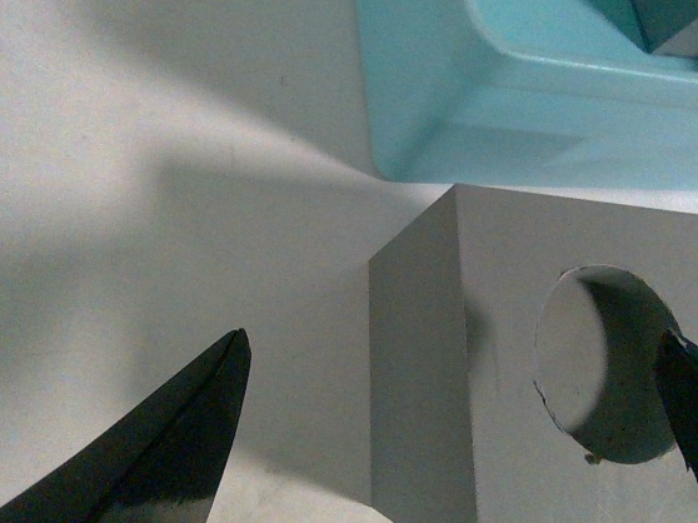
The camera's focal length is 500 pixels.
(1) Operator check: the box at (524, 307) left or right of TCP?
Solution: right
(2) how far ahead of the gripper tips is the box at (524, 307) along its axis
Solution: 20 mm
